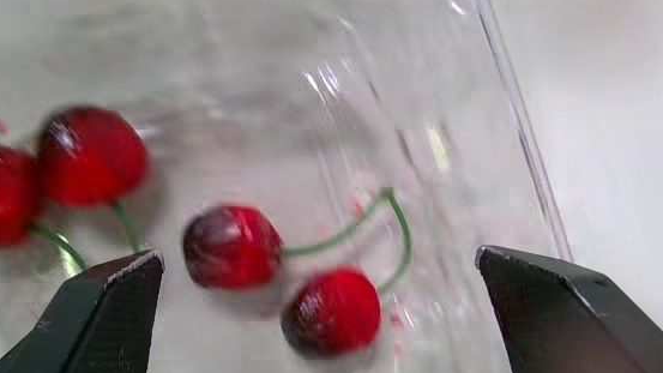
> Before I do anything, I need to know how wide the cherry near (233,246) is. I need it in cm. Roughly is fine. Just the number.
3
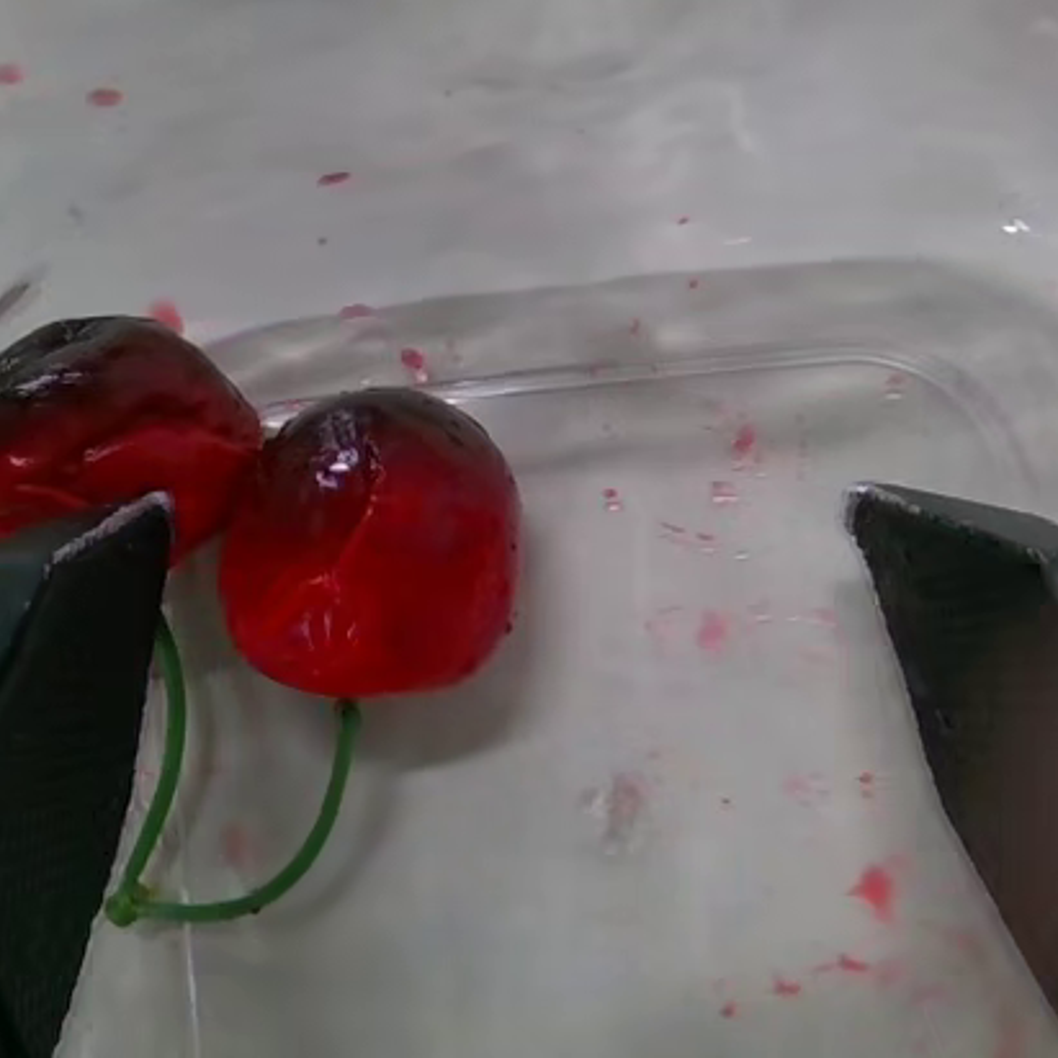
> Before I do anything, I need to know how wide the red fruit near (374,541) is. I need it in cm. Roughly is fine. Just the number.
3
